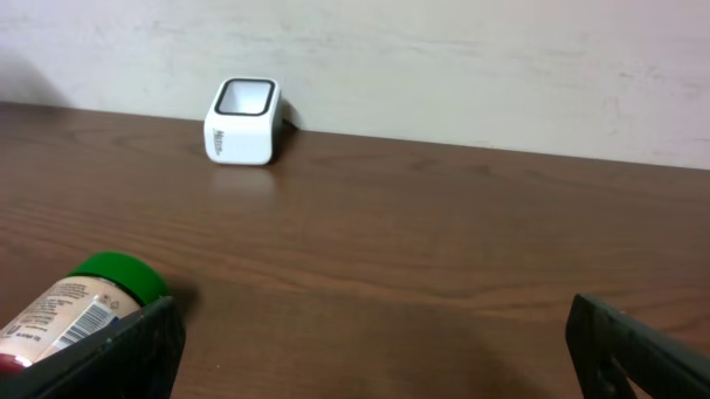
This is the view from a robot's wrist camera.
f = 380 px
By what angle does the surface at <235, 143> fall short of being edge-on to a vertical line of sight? Around 1°.
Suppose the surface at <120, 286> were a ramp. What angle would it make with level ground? Around 38°.
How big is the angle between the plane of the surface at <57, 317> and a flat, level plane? Around 8°.
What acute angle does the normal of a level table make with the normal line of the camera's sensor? Around 57°.
